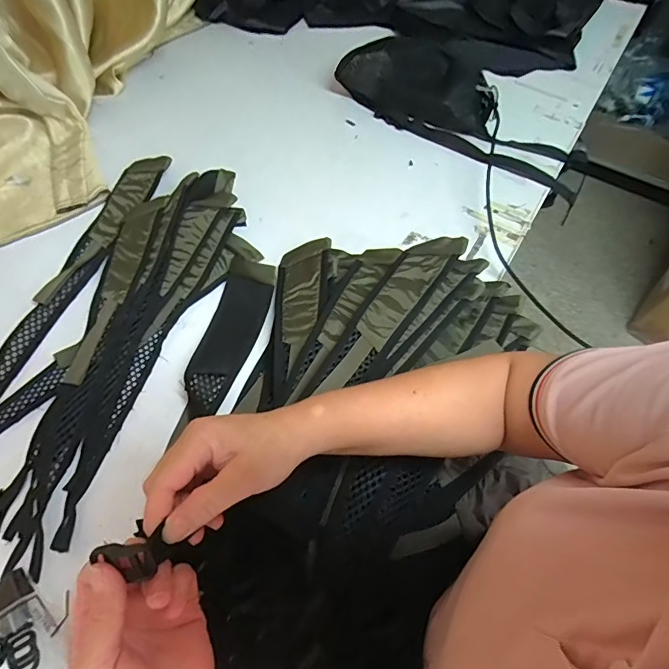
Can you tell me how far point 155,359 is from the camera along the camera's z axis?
0.57 m

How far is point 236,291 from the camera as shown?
0.61 metres

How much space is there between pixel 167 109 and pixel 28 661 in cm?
84.8

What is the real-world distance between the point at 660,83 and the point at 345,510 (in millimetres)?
2162

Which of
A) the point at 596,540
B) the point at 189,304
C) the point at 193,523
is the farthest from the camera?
the point at 189,304

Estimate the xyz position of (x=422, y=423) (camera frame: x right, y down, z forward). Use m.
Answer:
(0.073, 0.073, 0.366)

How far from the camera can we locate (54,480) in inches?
19.04

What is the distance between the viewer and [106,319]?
0.57m

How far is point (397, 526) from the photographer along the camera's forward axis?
0.47 metres

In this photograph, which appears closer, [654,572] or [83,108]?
[654,572]

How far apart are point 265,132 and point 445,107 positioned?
0.32m

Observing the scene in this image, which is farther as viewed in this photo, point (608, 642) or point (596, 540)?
point (596, 540)

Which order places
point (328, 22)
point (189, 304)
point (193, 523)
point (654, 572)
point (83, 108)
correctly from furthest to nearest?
point (328, 22) → point (83, 108) → point (189, 304) → point (193, 523) → point (654, 572)

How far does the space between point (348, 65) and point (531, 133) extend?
13.73 inches

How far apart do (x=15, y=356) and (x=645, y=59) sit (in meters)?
2.22

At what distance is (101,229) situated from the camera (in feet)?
2.18

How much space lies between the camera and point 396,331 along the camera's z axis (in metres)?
0.51

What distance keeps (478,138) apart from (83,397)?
73.7 centimetres

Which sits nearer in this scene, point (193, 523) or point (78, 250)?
point (193, 523)

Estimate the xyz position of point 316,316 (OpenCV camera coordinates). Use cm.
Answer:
(-2.3, -2.2, 55.5)

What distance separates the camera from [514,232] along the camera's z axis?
2.244 feet

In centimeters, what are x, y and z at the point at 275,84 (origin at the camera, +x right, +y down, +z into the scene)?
(-11.1, -46.6, 82.5)

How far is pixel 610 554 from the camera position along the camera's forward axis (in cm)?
23.6
